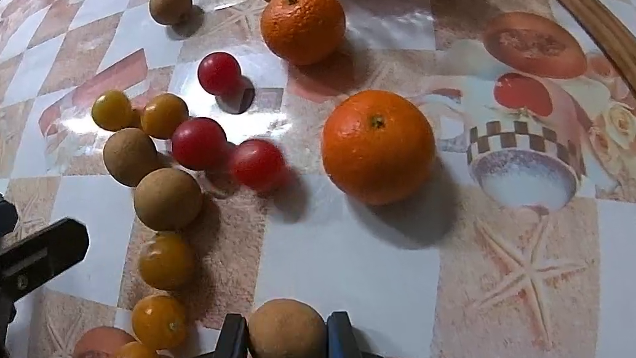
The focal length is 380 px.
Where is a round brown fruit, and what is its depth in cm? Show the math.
Location: (168, 198)
Opposite edges: (166, 168), (170, 230)
Size in pixels = sqrt((170 - 166)**2 + (230 - 168)**2) = 62 px
Physical size ~ 2.4 cm
Depth = focal length * physical size / size in pixels = 380 * 2.4 / 62 = 14.7 cm
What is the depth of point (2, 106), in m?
0.24
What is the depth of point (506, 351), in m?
0.11
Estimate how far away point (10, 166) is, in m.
0.21
